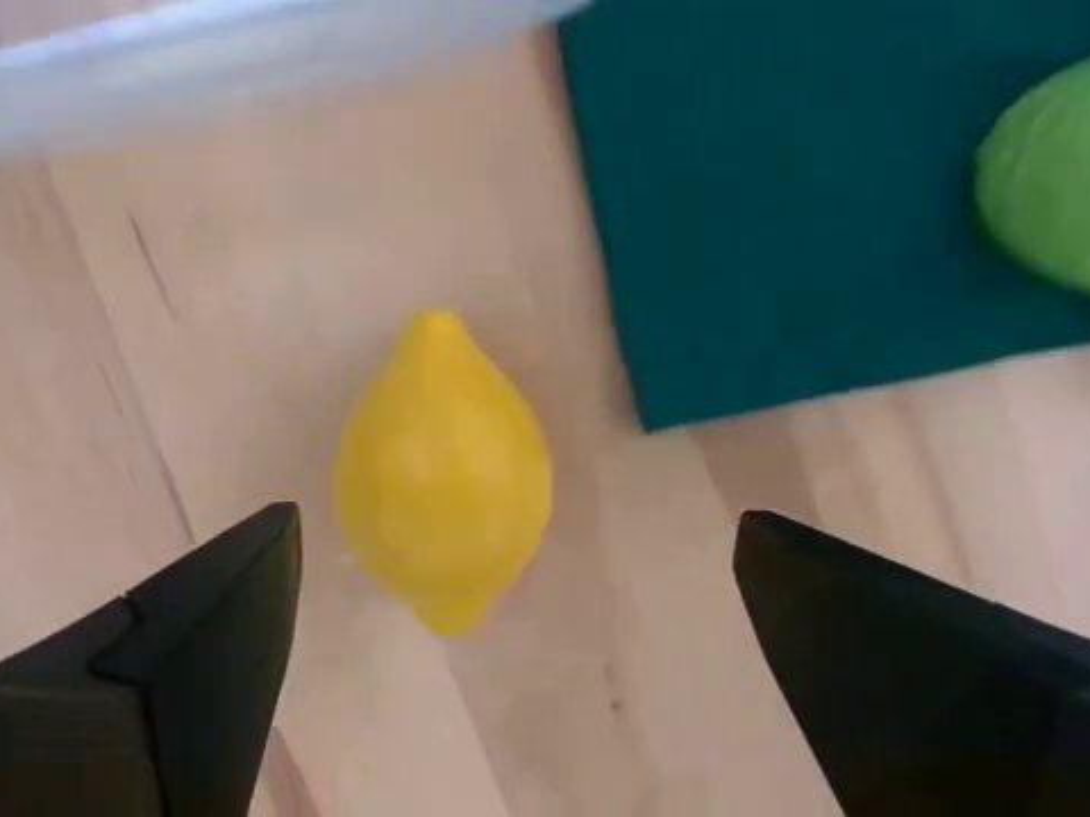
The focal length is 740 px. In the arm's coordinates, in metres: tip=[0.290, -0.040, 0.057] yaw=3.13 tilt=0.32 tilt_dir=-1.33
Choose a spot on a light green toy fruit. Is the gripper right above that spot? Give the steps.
Light green toy fruit: pixel (1077, 150)
Going straight down, the gripper lands at: (512, 504)
Gap right in the image ~ 0.105 m
Gap up in the image ~ 0.067 m
Image right, in the arm's axes = (cos(yaw), sin(yaw)) = (cos(3.13), sin(3.13)) = (-1.000, 0.012)
Image up, in the arm's axes = (-sin(yaw), cos(yaw)) = (-0.012, -1.000)
Move = gap right * image right + gap up * image up = 0.105 * (-1.000, 0.012) + 0.067 * (-0.012, -1.000) = (-0.106, -0.066) m
Goal = tip + move = (0.290, -0.040) + (-0.106, -0.066) = (0.184, -0.106) m
Distance to move = sqrt((-0.106)**2 + (-0.066)**2) = 0.125 m
Lined up (within 0.02 m)? 0.125 >= 0.02, so no
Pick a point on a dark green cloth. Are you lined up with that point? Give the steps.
Dark green cloth: pixel (784, 116)
Going straight down, the gripper lands at: (512, 504)
Gap right in the image ~ 0.058 m
Gap up in the image ~ 0.081 m
Image right, in the arm's axes = (cos(yaw), sin(yaw)) = (cos(3.13), sin(3.13)) = (-1.000, 0.012)
Image up, in the arm's axes = (-sin(yaw), cos(yaw)) = (-0.012, -1.000)
Move = gap right * image right + gap up * image up = 0.058 * (-1.000, 0.012) + 0.081 * (-0.012, -1.000) = (-0.059, -0.080) m
Goal = tip + move = (0.290, -0.040) + (-0.059, -0.080) = (0.231, -0.120) m
Distance to move = sqrt((-0.059)**2 + (-0.080)**2) = 0.099 m
Lined up (within 0.02 m)? 0.099 >= 0.02, so no
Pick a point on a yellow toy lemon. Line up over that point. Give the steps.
Yellow toy lemon: pixel (441, 468)
Going straight down, the gripper lands at: (512, 504)
Gap right in the image ~ -0.013 m
Gap up in the image ~ 0.007 m
Image right, in the arm's axes = (cos(yaw), sin(yaw)) = (cos(3.13), sin(3.13)) = (-1.000, 0.012)
Image up, in the arm's axes = (-sin(yaw), cos(yaw)) = (-0.012, -1.000)
Move = gap right * image right + gap up * image up = -0.013 * (-1.000, 0.012) + 0.007 * (-0.012, -1.000) = (0.013, -0.007) m
Goal = tip + move = (0.290, -0.040) + (0.013, -0.007) = (0.303, -0.047) m
Distance to move = sqrt(0.013**2 + (-0.007)**2) = 0.015 m
Lined up already (within 0.02 m)? 0.015 < 0.02, so yes
